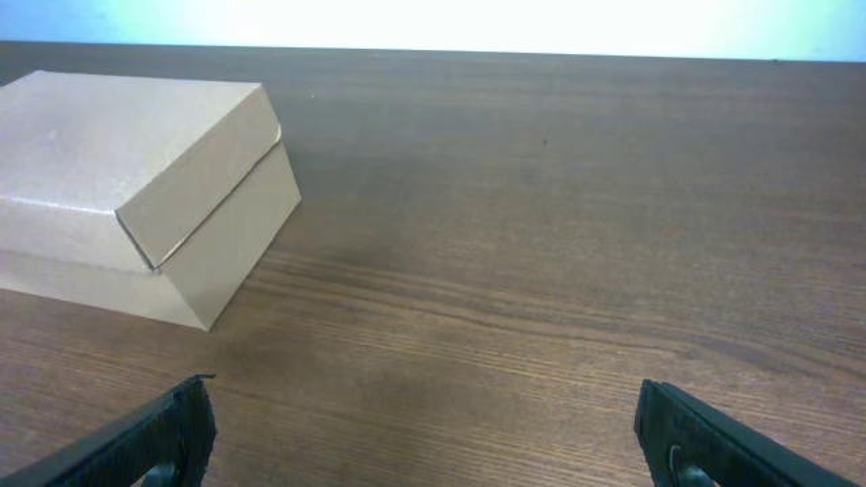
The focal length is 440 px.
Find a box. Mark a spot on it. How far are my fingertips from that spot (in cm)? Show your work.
Where the fingertips would meet: pixel (428, 403), depth ≈ 9.5 cm
Box: pixel (152, 196), depth ≈ 21.9 cm
Ahead = object depth − fingertip depth = 21.9 − 9.5 = 12.4 cm
Right of the fingertips ≈ -13.9 cm
Down from the fingertips ≈ -5.8 cm
Distance = √(ahead² + right² + down²) = √(12.4² + (-13.9)² + (-5.8)²) = 19.5 cm
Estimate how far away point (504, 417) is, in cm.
22.5
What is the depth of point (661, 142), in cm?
39.3
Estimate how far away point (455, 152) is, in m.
0.402
